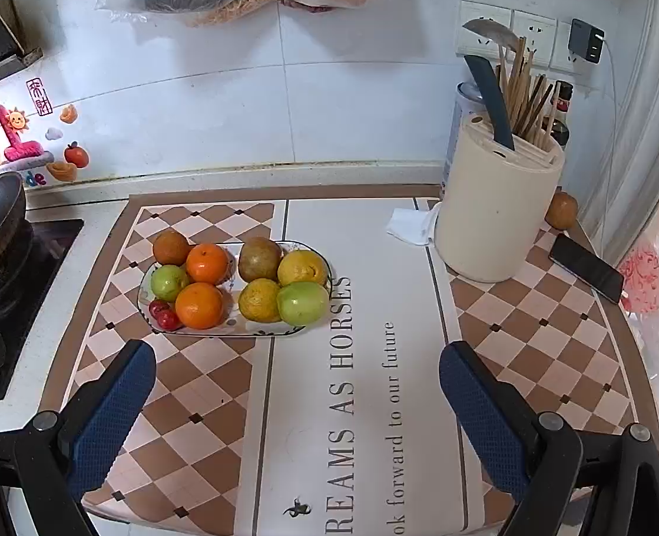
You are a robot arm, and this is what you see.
pixel 93,223 camera distance:
61.2 cm.
the phone at 586,266 distance from viewpoint:
51.1 cm.
real distance the brown-green fruit at 259,258 to the phone at 586,266:
53.7 cm.
viewer distance to the checkered mat at 192,390:
41.4 cm.
dist the green apple at 169,281 to the checkered mat at 192,390:
14.7 cm.
depth of the brownish round fruit at 170,248:
47.7 cm.
which farther the cream utensil holder at 498,200 vs the brown-green fruit at 259,258:
The brown-green fruit.
